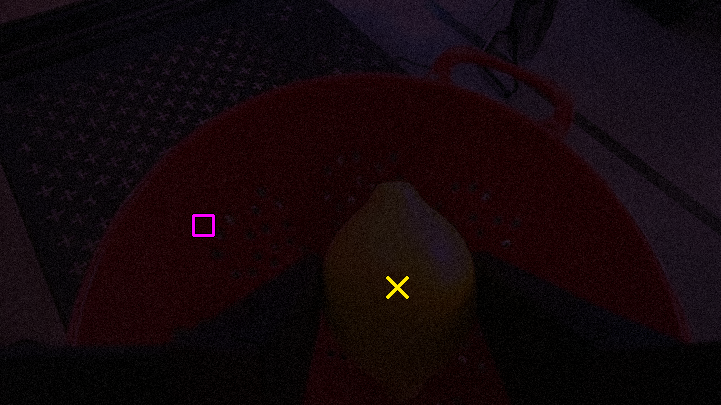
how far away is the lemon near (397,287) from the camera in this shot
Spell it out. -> Nine centimetres.
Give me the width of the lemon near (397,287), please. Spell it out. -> Five centimetres.
